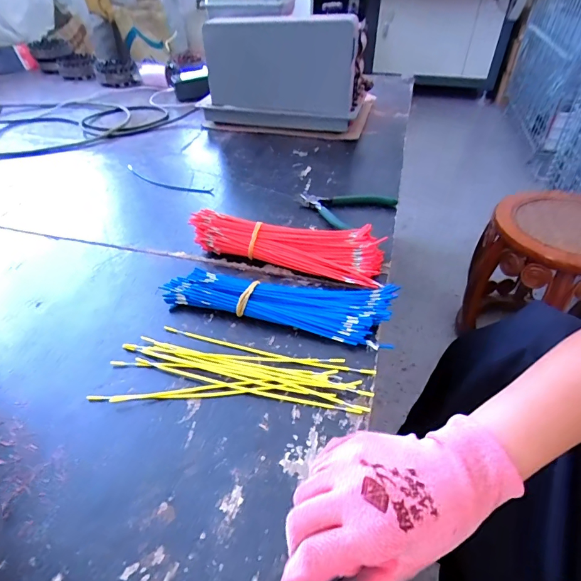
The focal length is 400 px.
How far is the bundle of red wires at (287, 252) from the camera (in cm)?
52.8
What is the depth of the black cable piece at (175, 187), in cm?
71.1
